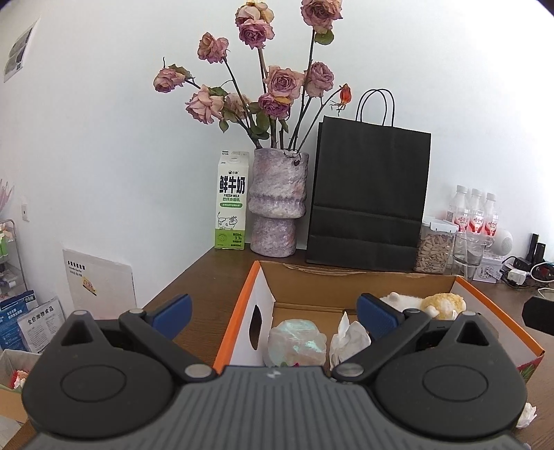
**How far off is pixel x=185, y=434 from whoever took this picture? (in cm) Use a full sentence.**
Pixel x=185, y=434 has a depth from the camera of 3.6 centimeters.

**How far off is pixel x=436, y=292 from whoever took this picture? (in cm) Use a full sentence.**
Pixel x=436, y=292 has a depth from the camera of 35.3 centimeters.

**How far off is pixel x=449, y=269 from whoever took this picture? (in cm) Use a full sentence.**
Pixel x=449, y=269 has a depth from the camera of 54.7 centimeters.

**How far off is pixel x=80, y=131 from whoever took this picture? (in cm) Use a full sentence.**
Pixel x=80, y=131 has a depth from the camera of 71.1 centimeters.

**How far off is pixel x=187, y=336 from whoever took this picture? (in cm) Use a full sentence.**
Pixel x=187, y=336 has a depth from the camera of 28.7 centimeters.

